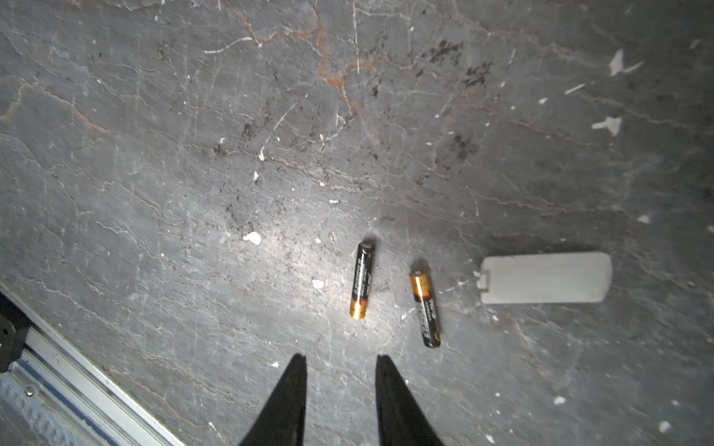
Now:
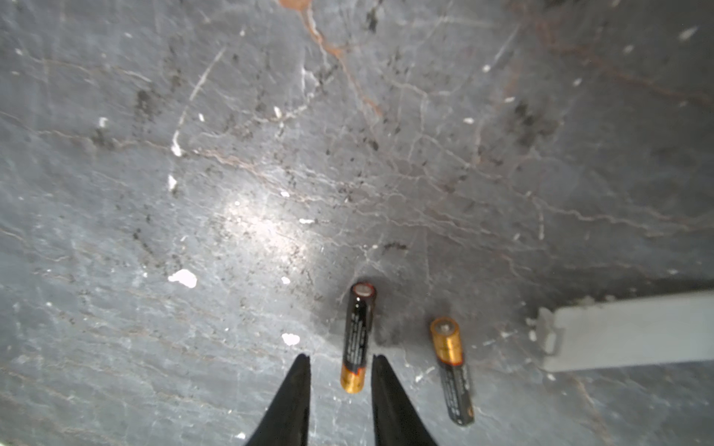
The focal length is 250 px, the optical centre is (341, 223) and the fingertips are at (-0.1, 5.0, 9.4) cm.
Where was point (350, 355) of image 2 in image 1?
[356, 289]
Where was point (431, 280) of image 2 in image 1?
[410, 242]
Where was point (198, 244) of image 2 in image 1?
[266, 215]
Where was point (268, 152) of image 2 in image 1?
[314, 159]
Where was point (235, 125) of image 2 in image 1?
[297, 143]
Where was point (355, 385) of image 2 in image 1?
[359, 313]
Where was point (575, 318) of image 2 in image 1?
[496, 262]
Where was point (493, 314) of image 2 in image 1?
[451, 268]
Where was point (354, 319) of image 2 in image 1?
[360, 262]
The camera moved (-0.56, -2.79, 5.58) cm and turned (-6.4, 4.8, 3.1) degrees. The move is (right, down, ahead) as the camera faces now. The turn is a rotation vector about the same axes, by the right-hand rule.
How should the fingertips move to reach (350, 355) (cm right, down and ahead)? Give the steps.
Same point in image 1: (356, 289)
Lens distortion: small
Without the rotation = (356, 289) rotated by (6.4, -4.8, -3.1) degrees = (338, 259)
Shift in y = 259 - 355 = -96 px
Pixels from centre = 259 - 223 = 36 px
Depth = (focal length * move down - pixels from centre * move ahead) / shift = (250 * (-2.79) - 36 * 5.58) / (-96) = (-697.5 - 200.88) / (-96) = -898.38 / (-96) = 9.4 cm
Right of the camera ~ 0.3 cm
Down from the camera ~ 4.6 cm
From the fingertips = (right, down, depth) - fingertips = (0.3, 4.6, 9.4) - (-0.1, 5.0, 9.4) = (0.4, -0.4, 0.0) cm
Would closing now pinch that exact spot? yes
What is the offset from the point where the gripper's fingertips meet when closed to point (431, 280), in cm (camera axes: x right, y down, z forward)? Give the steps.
Same point in image 1: (410, 242)
Lens distortion: small
Without the rotation = (410, 242) rotated by (6.4, -4.8, -3.1) degrees = (388, 211)
Shift in y = 211 - 280 = -69 px
Pixels from centre = 211 - 223 = -12 px
Depth = (focal length * move down - pixels from centre * move ahead) / shift = (250 * (-2.79) - (-12) * 5.58) / (-69) = (-697.5 - (-66.96)) / (-69) = -630.54 / (-69) = 9.1 cm
Right of the camera ~ 3.3 cm
Down from the camera ~ 1.9 cm
From the fingertips = (right, down, depth) - fingertips = (3.3, 1.9, 9.1) - (-0.1, 5.0, 9.4) = (3.4, -3.1, -0.3) cm
Would closing now pinch that exact spot? no
